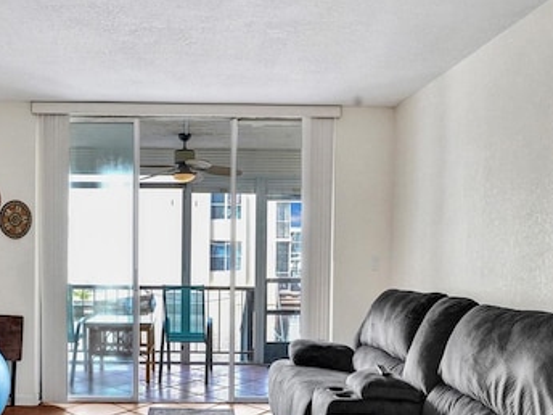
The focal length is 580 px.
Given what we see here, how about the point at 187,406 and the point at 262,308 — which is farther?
the point at 262,308

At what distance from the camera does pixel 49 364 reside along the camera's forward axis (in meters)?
4.46

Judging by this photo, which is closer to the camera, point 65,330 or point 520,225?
point 520,225

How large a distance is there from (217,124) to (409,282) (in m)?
2.16

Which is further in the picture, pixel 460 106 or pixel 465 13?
pixel 460 106

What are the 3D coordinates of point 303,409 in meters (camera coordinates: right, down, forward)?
(0.14, 1.11, 3.11)

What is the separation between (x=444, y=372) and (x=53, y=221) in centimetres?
320

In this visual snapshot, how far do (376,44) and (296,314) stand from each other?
2.59 metres

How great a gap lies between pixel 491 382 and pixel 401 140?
8.97 ft

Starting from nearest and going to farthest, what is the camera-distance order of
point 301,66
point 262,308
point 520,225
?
point 520,225 → point 301,66 → point 262,308

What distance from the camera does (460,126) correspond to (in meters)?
3.91

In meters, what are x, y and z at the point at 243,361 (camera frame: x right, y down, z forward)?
(-0.35, 1.61, 5.90)

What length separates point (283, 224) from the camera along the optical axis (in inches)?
208

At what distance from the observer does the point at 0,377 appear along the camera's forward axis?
3573 mm

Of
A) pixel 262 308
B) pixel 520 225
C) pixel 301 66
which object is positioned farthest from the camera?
pixel 262 308

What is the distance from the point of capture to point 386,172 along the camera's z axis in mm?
5042

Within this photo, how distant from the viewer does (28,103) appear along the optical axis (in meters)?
4.54

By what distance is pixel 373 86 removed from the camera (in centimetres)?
441

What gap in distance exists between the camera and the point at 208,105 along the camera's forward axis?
4.77 m

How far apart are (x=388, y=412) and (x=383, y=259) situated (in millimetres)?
2190

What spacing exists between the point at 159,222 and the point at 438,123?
2813 millimetres

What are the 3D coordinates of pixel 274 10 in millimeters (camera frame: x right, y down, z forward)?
(-30, -962, 3018)

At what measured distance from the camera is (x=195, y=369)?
598cm
